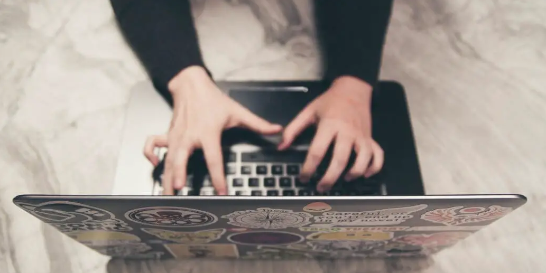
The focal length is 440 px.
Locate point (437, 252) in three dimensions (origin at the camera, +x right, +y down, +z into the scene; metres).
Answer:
(0.18, 0.12, 0.47)

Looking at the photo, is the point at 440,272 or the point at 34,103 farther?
the point at 34,103

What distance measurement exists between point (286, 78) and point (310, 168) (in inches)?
6.3

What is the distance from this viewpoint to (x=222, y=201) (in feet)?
0.92

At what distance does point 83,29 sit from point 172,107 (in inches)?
7.6

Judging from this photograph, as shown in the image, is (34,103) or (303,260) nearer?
(303,260)

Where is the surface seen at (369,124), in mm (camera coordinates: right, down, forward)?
(113, -14, 513)

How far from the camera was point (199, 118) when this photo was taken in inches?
19.8

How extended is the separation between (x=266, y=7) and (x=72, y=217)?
0.41 metres

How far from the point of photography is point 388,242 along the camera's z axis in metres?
0.40

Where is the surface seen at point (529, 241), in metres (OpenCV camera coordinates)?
(0.28, 0.12, 0.49)

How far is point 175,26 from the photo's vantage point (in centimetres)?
56

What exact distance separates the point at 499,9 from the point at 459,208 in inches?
17.9

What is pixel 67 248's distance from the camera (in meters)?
0.48

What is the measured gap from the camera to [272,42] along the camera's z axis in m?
0.60

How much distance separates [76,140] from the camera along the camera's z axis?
21.1 inches

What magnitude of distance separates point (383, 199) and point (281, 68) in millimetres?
332

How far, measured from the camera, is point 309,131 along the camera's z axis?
512 millimetres

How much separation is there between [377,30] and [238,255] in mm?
321

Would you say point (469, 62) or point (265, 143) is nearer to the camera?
point (265, 143)

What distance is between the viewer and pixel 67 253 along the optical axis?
1.56 feet
